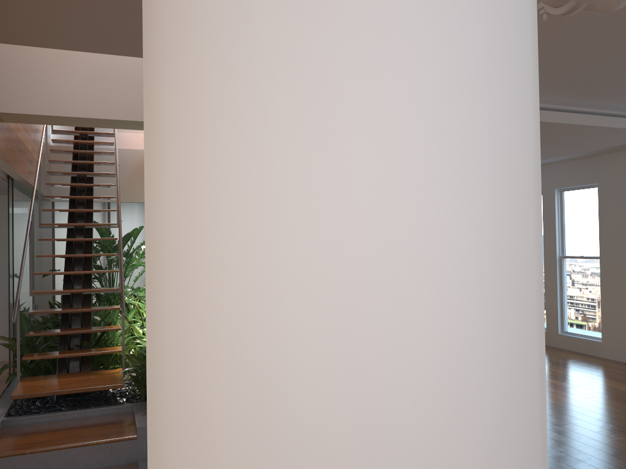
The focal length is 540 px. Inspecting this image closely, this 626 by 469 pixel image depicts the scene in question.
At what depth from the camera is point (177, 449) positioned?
36cm

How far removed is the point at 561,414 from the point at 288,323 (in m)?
5.34

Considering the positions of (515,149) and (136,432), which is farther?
(136,432)

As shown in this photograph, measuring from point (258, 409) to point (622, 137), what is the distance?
5.65 meters

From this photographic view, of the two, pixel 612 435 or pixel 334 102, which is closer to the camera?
pixel 334 102

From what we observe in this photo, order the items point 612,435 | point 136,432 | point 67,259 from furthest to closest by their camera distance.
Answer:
point 67,259, point 612,435, point 136,432

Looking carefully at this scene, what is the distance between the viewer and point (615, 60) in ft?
11.2

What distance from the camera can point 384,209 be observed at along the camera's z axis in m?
0.32

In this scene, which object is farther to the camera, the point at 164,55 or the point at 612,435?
the point at 612,435

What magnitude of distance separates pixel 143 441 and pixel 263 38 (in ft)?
12.5

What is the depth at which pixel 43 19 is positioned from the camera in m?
2.66

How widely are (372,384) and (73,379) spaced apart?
4579 mm

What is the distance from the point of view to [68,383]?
4.21 m

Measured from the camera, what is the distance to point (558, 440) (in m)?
4.27

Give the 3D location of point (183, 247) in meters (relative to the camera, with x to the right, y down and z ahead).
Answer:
(-0.09, 0.01, 0.36)

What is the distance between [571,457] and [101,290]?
4244 mm

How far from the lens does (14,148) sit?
4.70m

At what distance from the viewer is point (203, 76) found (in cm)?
35

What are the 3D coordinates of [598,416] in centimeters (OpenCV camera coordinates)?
(254, 162, 482)

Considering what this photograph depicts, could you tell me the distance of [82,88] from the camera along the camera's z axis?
4133mm

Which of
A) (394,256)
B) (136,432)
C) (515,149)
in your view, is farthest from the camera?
(136,432)

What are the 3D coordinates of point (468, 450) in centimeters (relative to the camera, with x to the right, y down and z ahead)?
(9, 13, 33)

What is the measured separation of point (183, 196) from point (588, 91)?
447 cm
